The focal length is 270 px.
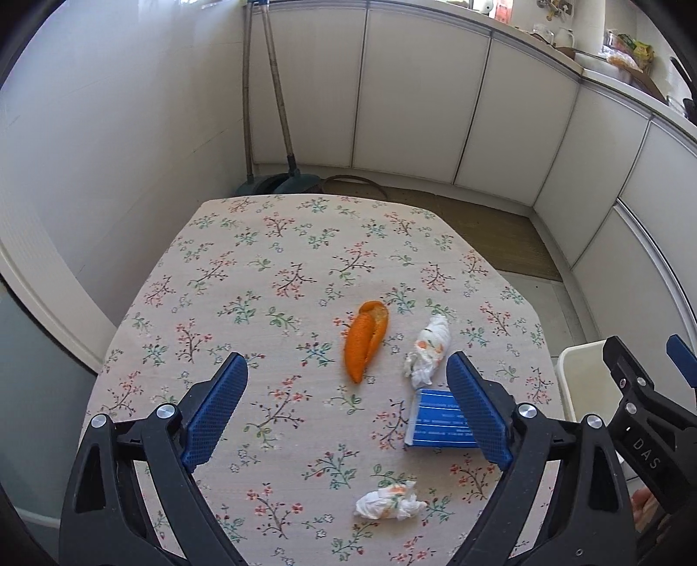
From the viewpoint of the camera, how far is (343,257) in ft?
1.226

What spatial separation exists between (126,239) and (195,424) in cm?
53.1

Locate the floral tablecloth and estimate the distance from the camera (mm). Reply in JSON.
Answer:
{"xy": [270, 270], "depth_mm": 348}

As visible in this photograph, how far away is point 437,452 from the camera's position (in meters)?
0.221

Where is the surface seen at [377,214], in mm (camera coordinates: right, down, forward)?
(48, -117, 438)

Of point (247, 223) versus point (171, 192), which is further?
point (171, 192)

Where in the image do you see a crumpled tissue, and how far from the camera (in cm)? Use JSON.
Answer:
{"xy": [428, 351], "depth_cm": 26.6}

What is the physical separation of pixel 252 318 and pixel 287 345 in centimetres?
5.7

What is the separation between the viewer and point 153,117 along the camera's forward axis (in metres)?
0.371

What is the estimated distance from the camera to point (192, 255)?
1.205 feet

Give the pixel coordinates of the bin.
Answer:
(580, 379)

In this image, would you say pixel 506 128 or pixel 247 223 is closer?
pixel 247 223

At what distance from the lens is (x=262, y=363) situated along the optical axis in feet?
0.896

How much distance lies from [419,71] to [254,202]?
68.5 centimetres

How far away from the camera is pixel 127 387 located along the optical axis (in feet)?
0.730

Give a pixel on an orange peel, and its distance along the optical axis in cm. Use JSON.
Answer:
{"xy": [365, 338], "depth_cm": 28.0}

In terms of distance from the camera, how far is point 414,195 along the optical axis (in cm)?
100.2

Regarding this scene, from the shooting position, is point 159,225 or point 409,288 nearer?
point 409,288

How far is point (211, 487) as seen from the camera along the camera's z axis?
17.7cm

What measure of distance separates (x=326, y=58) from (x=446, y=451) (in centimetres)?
98.9

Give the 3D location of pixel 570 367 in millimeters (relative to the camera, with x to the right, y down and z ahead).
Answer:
(381, 142, 328)

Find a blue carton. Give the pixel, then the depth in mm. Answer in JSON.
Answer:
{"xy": [438, 419], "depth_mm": 207}
